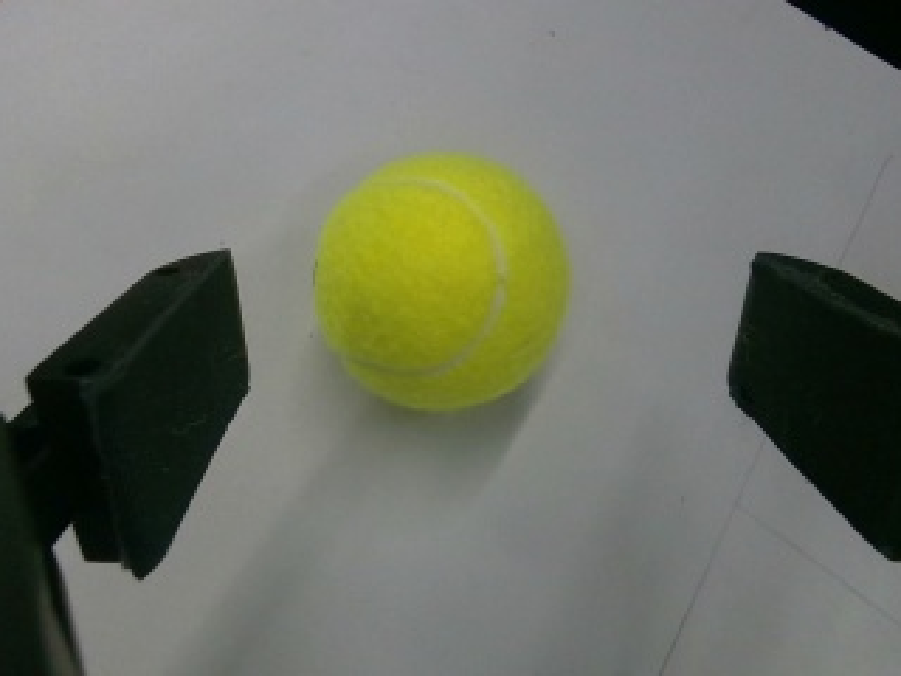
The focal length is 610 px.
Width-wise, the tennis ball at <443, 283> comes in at 6.2 cm.
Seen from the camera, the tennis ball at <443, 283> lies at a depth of 13.2 cm.
